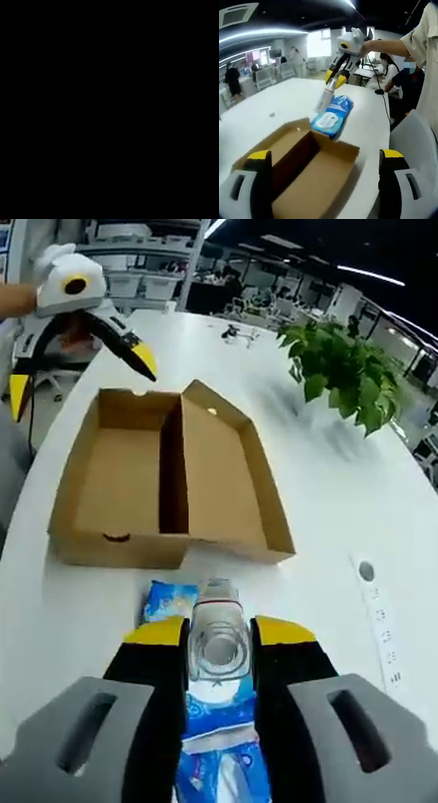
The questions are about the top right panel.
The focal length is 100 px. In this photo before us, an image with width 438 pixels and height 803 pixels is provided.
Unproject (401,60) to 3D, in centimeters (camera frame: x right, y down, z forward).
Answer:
(330.3, -219.5, 294.9)

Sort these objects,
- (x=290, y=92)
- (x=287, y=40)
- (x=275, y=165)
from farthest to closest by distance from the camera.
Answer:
(x=287, y=40) → (x=290, y=92) → (x=275, y=165)

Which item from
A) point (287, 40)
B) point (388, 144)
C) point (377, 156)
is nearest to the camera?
point (377, 156)

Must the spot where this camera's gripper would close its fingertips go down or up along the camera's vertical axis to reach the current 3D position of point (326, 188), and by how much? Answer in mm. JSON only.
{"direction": "down", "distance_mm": 167}

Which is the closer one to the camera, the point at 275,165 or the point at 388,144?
the point at 275,165

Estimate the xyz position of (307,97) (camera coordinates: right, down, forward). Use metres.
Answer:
(-0.148, -0.087, 0.675)

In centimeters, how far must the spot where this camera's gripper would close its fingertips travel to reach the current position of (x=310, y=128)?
16.9

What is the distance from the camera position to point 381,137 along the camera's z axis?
351 mm

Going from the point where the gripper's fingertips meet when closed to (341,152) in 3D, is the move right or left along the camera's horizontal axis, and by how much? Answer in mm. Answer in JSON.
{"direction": "right", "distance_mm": 45}

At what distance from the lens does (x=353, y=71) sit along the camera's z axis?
28.3cm

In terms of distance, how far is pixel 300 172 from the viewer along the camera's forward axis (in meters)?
0.239

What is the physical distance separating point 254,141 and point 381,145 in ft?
1.760

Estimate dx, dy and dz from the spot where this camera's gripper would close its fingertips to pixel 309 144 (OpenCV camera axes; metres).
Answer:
(-0.052, 0.057, 0.157)

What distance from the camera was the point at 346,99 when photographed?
511mm

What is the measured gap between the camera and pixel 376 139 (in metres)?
0.344

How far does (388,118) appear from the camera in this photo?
0.440m

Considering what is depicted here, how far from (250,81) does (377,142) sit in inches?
124.58

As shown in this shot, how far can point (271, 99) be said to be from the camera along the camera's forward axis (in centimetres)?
66.8

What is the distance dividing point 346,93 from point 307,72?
13.814 feet

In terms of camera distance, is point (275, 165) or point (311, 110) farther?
point (311, 110)

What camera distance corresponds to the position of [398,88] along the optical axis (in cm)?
138.3

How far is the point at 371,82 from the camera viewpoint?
179.0 centimetres

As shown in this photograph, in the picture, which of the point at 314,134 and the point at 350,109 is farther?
the point at 350,109

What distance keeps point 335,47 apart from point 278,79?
10.879 ft

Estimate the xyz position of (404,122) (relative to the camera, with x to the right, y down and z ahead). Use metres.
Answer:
(0.317, 0.053, 0.311)

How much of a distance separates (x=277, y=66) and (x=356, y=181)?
388.8 centimetres

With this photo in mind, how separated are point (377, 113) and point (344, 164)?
35.4 cm
